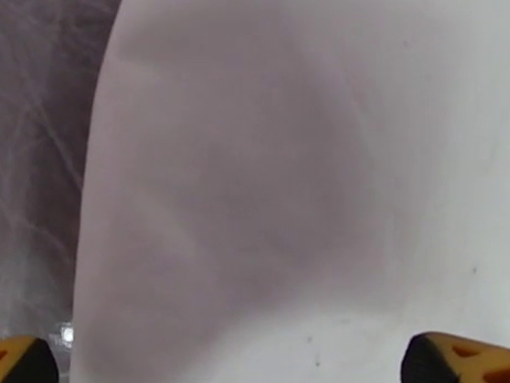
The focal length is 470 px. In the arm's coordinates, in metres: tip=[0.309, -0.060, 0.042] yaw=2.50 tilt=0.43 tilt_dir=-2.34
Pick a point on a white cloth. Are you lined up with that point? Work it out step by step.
White cloth: pixel (388, 113)
Spot straight below the gripper: (230, 298)
Error right in the image ≈ 0.044 m
Error up in the image ≈ 0.053 m
Image right, in the arm's axes = (cos(yaw), sin(yaw)) = (cos(2.50), sin(2.50)) = (-0.801, 0.598)
Image up, in the arm's axes = (-sin(yaw), cos(yaw)) = (-0.598, -0.801)
Move = error right * image right + error up * image up = 0.044 * (-0.801, 0.598) + 0.053 * (-0.598, -0.801) = (-0.067, -0.016) m
New position = tip + move = (0.309, -0.060) + (-0.067, -0.016) = (0.242, -0.076) m
Distance to move = sqrt((-0.067)^2 + (-0.016)^2) = 0.069 m
Lined up (within 0.02 m)? 0.069 >= 0.02, so no
